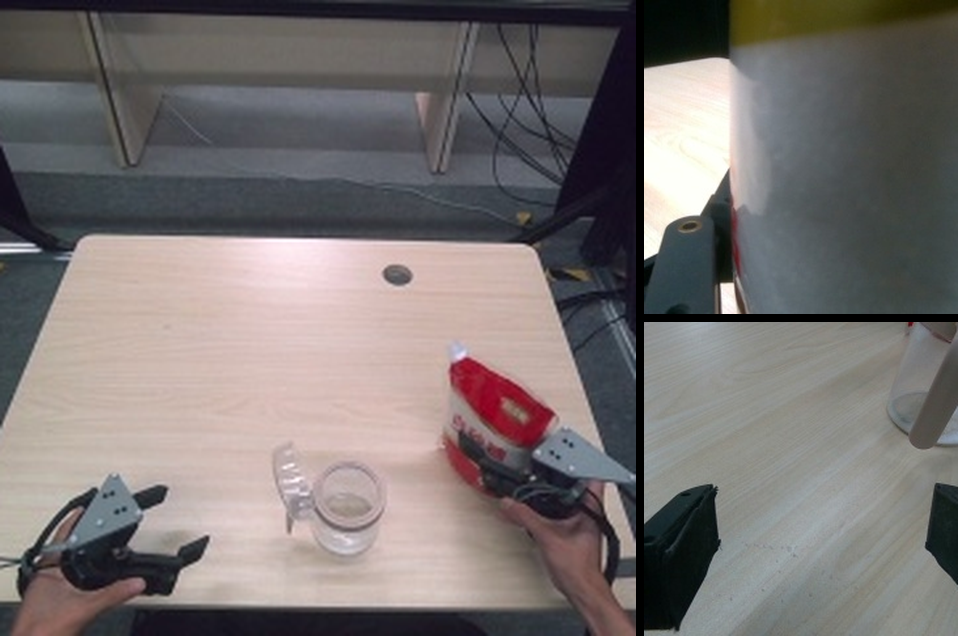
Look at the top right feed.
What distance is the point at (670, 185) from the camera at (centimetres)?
24.5 centimetres
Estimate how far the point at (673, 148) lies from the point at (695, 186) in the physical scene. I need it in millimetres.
81 millimetres
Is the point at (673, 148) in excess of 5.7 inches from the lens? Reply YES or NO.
YES
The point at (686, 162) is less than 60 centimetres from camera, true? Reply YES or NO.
YES
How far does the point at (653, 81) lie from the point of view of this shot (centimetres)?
50.9 centimetres
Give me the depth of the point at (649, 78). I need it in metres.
0.530 metres
